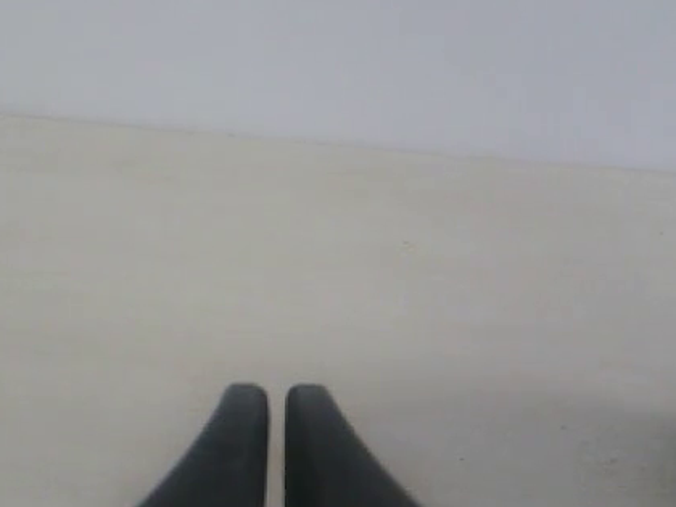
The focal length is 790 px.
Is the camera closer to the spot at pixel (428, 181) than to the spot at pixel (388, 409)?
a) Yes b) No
b
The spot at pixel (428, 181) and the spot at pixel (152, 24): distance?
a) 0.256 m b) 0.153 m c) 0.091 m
a
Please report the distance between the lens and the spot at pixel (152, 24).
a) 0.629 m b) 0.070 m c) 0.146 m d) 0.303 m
a
